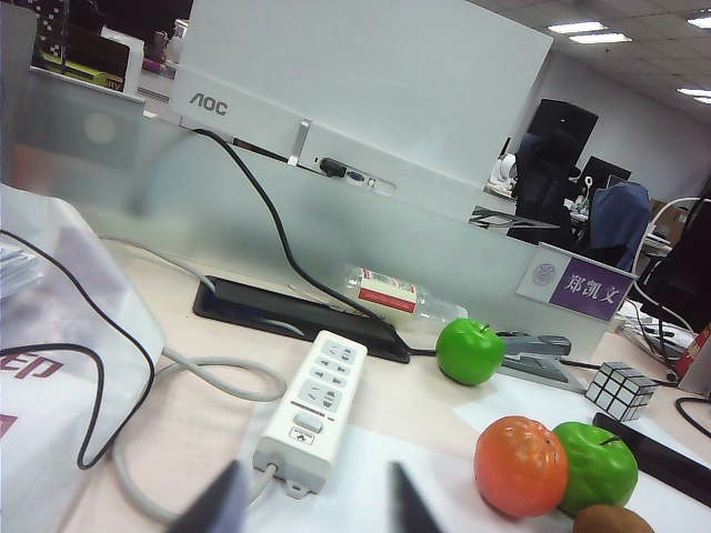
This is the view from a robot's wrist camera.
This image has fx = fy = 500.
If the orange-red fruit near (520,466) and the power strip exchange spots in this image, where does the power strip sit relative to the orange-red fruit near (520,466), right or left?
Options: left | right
right
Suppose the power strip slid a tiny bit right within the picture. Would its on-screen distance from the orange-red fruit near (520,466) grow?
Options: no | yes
no
